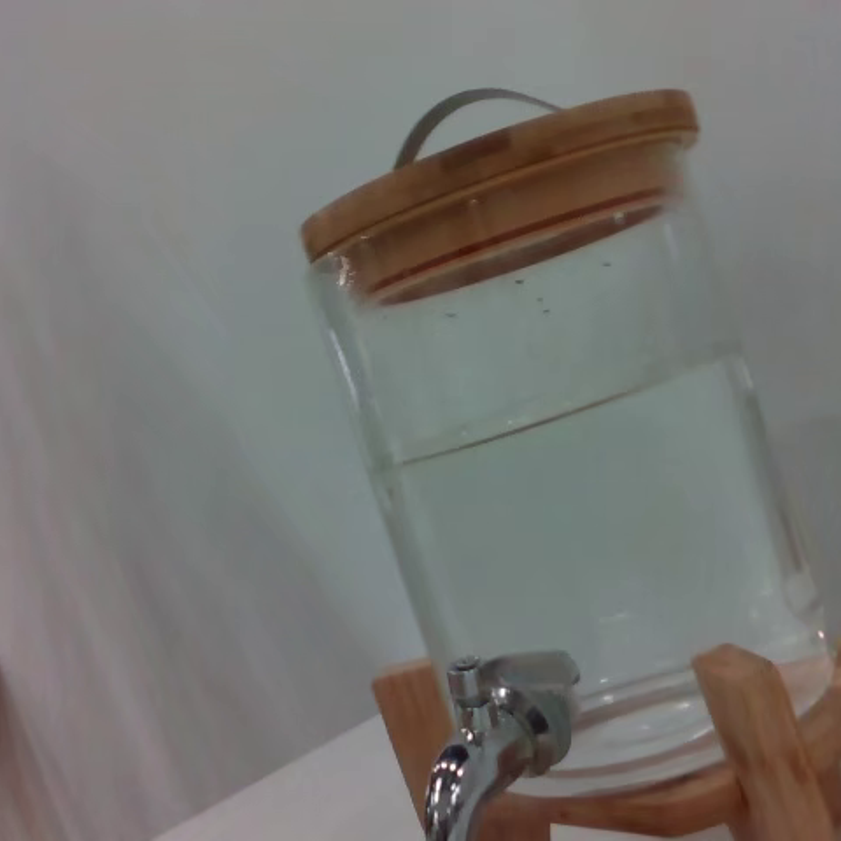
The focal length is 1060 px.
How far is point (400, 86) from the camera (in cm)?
64.1
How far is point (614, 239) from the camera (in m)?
0.332
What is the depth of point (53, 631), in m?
1.378
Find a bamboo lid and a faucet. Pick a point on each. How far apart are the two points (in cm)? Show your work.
Bamboo lid: at (501, 177), depth ~ 31.9 cm
Faucet: at (491, 731), depth ~ 34.7 cm
Difference in the image plane ~ 17.4 cm
Depth difference = 34.7 - 31.9 = 2.8 cm
Straight-line distance = sqrt(difference in the image plane**2 + depth difference**2) = sqrt(17.4**2 + 2.8**2) = 17.6 cm
